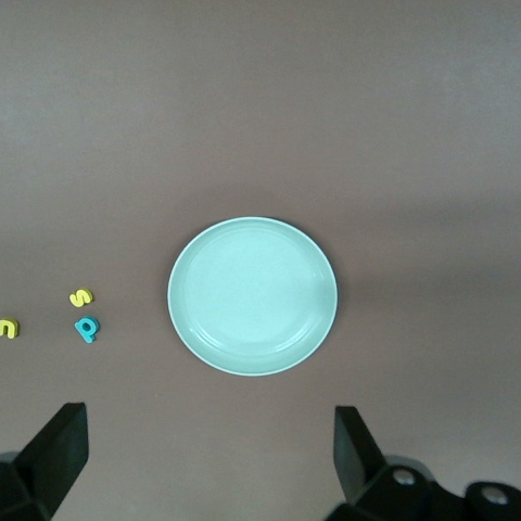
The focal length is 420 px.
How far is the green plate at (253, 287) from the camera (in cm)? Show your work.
Actual size ≈ 19.7 cm
Opposite edges: (168, 296), (337, 296)
Size in pixels = 337 - 168 = 169 px
Distance from the camera = focal length · actual size / size in pixels = 420 · 19.7 / 169 = 49.0 cm
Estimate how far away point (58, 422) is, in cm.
13.0
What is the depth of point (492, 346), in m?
0.524
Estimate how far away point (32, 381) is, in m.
0.561
